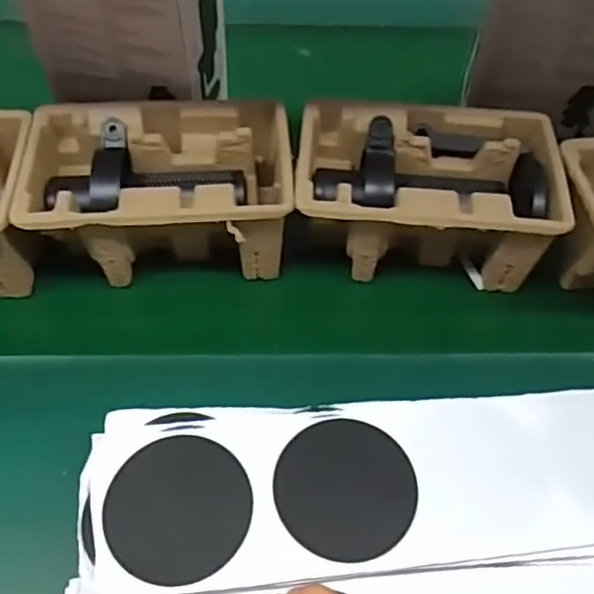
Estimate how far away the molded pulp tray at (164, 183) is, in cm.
57.5
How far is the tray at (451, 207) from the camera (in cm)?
57.9
